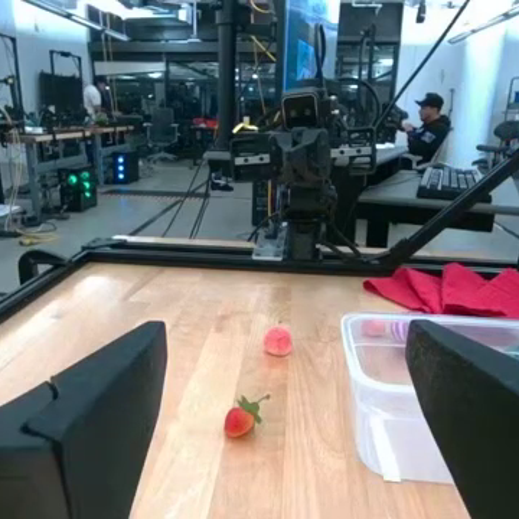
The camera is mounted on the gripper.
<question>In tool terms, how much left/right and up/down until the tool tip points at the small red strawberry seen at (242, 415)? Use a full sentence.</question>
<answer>You point straight at the small red strawberry seen at (242, 415) after moving 1.6 cm to the left and 19.3 cm down.</answer>
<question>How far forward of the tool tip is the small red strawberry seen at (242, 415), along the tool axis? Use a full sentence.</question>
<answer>The gripper's remaining advance to be level with the small red strawberry seen at (242, 415) is 22.1 cm.</answer>
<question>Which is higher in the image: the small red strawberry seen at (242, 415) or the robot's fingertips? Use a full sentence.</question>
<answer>In the image, the robot's fingertips appear higher than the small red strawberry seen at (242, 415).</answer>
